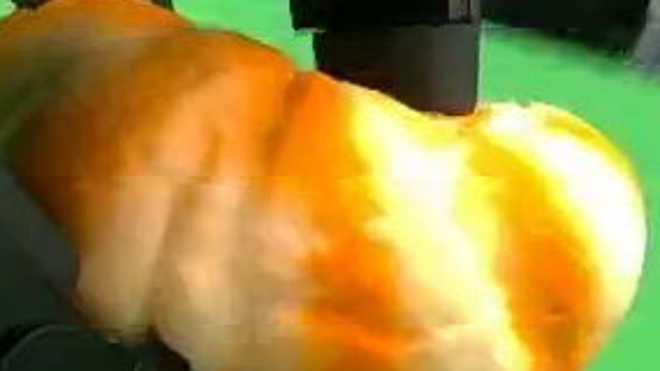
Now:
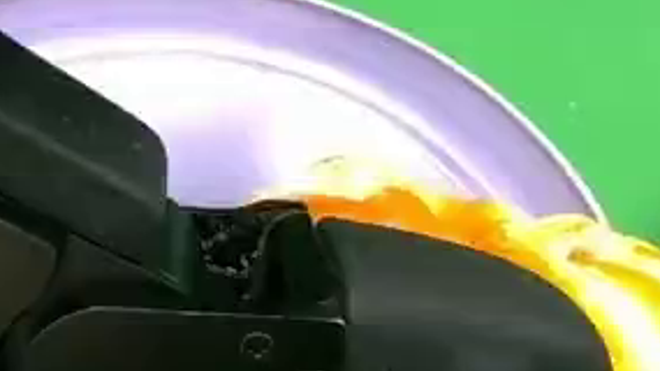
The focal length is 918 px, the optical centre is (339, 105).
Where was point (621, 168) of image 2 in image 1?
out of view
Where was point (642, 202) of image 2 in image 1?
out of view
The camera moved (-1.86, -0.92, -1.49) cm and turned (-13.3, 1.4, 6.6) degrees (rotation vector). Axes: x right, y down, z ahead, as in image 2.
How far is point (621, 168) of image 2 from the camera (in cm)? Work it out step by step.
Same point in image 1: out of view, so can't triangulate
Estimated depth ≈ 29.4 cm
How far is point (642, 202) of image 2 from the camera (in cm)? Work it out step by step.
Same point in image 1: out of view, so can't triangulate
Estimated depth ≈ 28.4 cm
